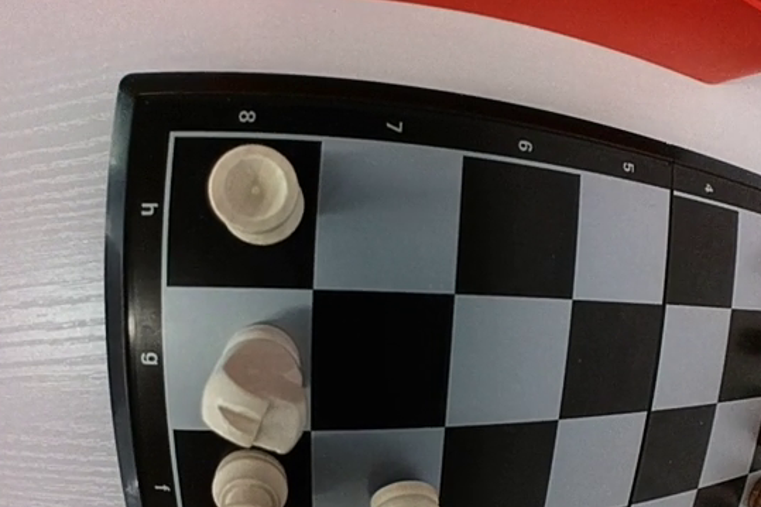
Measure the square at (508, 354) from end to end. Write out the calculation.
True span ≈ 3.0 cm
Endpoints: (504, 421), (513, 298)
Span in the image = √((513 - 504)² + (421 - 298)²) = 123 px
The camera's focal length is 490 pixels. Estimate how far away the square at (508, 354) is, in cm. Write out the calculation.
Depth = focal length · true span / span in the image = 490 · 3.0 / 123 = 12.0 cm
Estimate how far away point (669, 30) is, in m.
0.10
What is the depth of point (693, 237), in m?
0.13
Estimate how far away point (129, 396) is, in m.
0.09
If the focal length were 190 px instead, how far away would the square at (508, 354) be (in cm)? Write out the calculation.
Depth = focal length · true span / span in the image = 190 · 3.0 / 123 = 4.6 cm
